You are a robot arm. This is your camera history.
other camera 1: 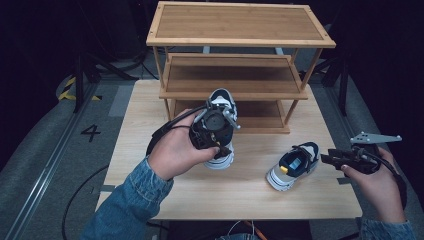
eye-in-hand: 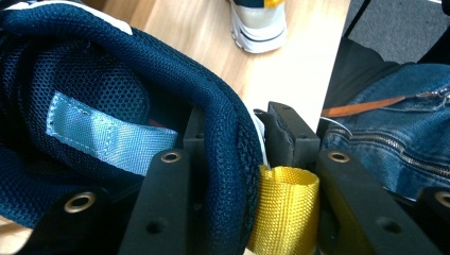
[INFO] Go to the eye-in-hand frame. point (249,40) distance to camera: 0.333 m.
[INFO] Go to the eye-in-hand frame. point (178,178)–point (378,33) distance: 1.329 m.
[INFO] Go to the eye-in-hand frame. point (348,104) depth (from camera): 0.378 m.
